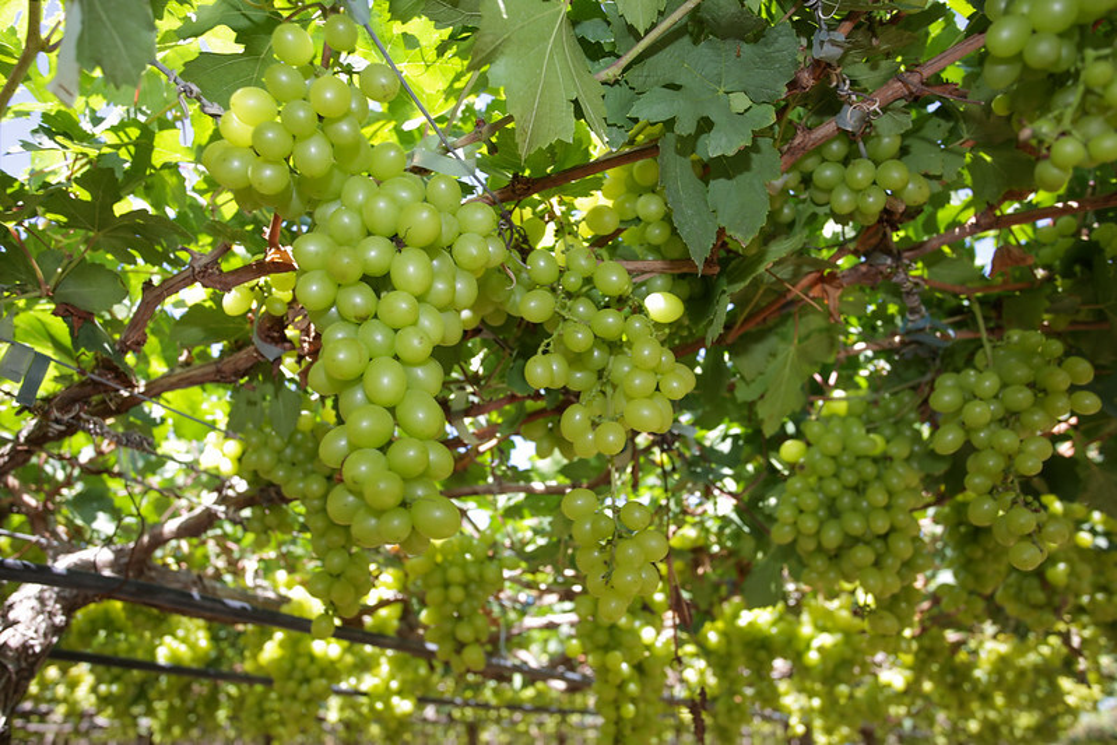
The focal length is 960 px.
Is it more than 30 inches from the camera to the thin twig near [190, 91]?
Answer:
no
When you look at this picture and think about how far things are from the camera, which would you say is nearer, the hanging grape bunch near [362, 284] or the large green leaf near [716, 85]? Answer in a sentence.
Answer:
Pretty sure it's the hanging grape bunch.
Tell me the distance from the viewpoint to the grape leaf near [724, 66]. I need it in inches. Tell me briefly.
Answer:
Maybe 27.1 inches.
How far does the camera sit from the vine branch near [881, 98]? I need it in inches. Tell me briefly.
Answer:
Roughly 29.0 inches from the viewpoint.
